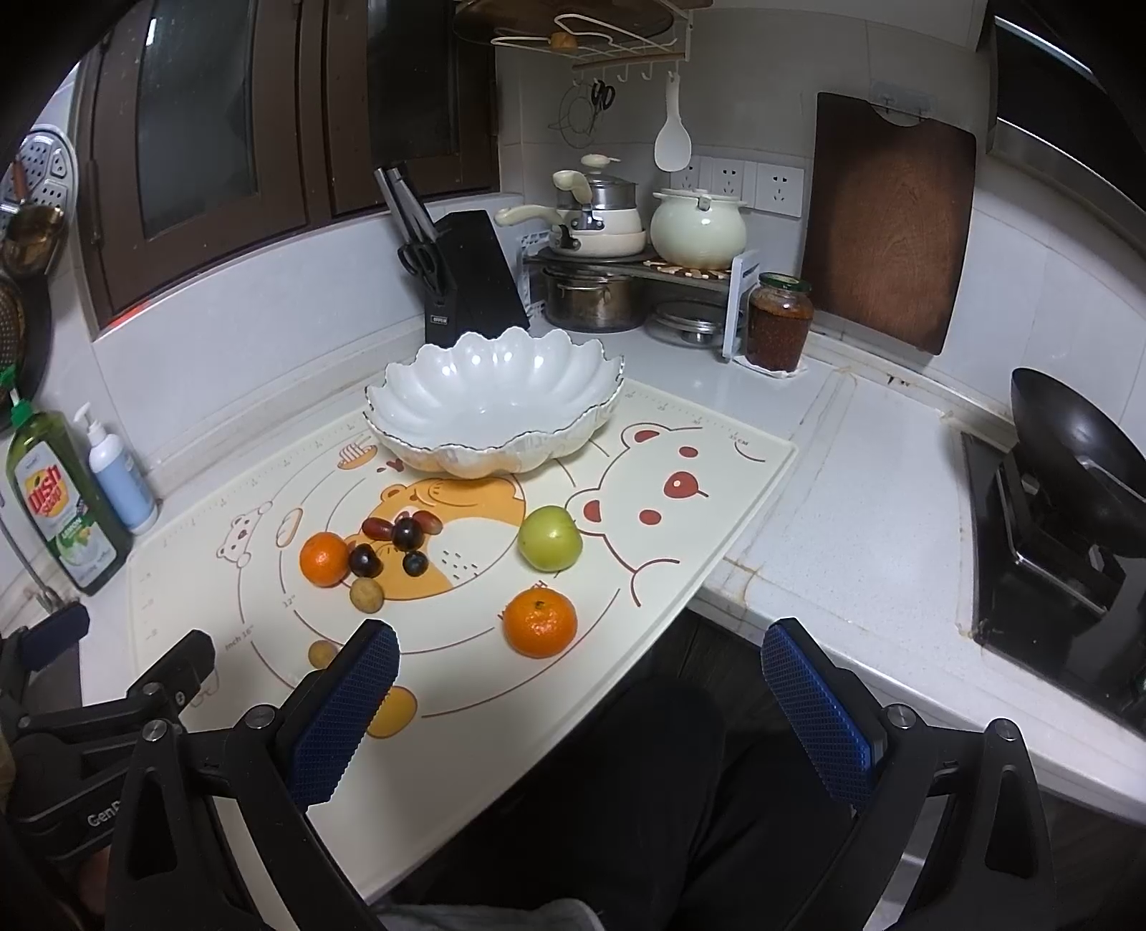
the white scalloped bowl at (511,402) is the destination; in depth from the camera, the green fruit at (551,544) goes farther
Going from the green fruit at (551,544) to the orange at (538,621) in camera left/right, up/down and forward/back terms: 0 inches left, 2 inches down and 2 inches back.
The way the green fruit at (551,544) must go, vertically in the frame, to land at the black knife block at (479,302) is up.
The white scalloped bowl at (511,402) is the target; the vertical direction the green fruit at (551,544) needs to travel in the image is up.
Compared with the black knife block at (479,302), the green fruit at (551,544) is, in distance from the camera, closer.
